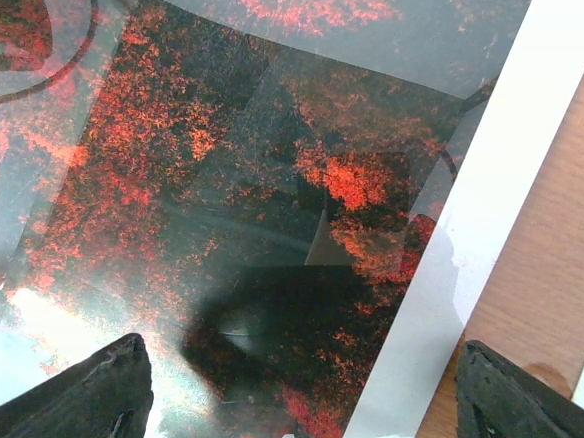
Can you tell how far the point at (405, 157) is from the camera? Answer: 9.6 centimetres
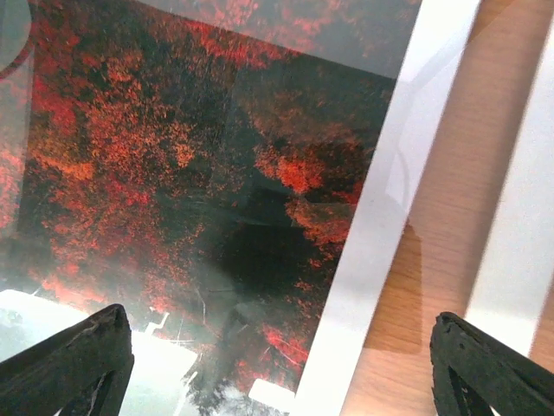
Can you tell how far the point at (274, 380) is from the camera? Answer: 12.6 centimetres
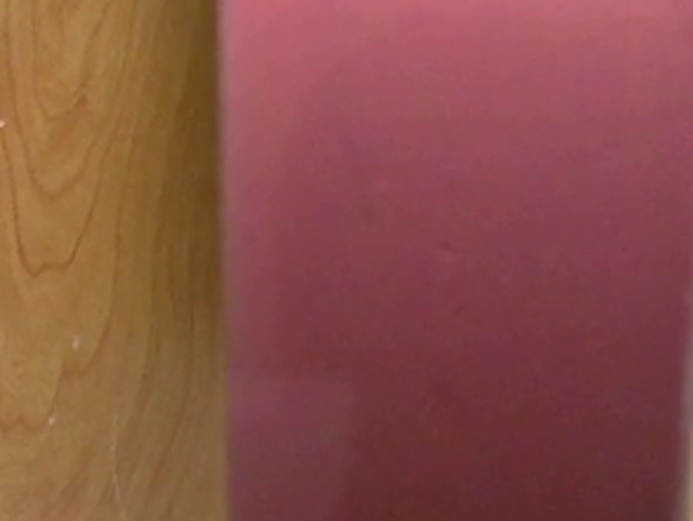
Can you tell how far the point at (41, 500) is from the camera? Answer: 36.8 centimetres
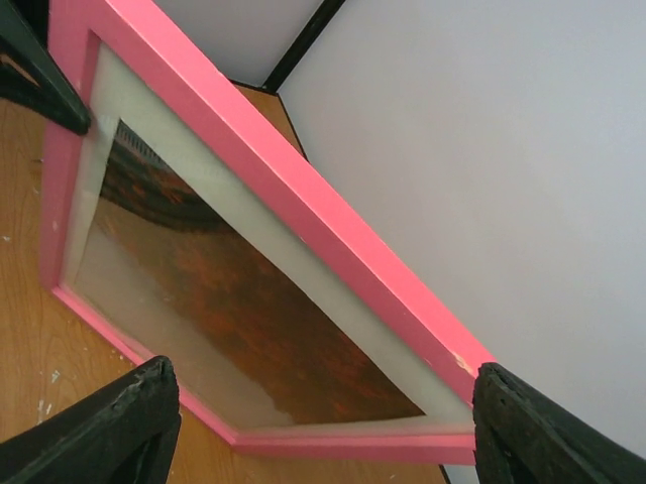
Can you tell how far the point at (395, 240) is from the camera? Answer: 84.4 centimetres
